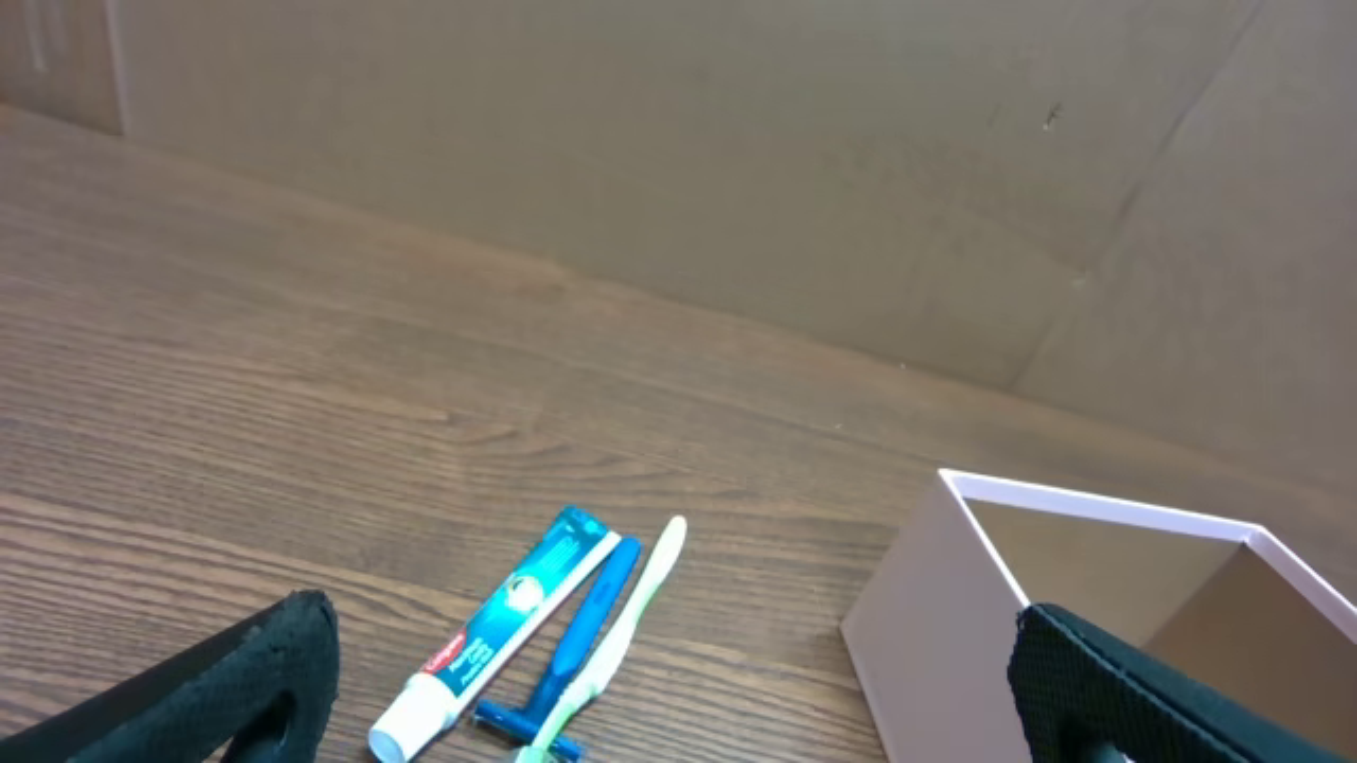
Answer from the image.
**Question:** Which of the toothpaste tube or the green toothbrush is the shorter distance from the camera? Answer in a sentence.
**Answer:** Looking at the toothpaste tube and the green toothbrush, the camera sits closer to the green toothbrush.

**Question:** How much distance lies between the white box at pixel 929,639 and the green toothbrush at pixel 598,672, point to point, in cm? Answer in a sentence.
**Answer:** From the white box at pixel 929,639 to the green toothbrush at pixel 598,672 it is 13.1 cm.

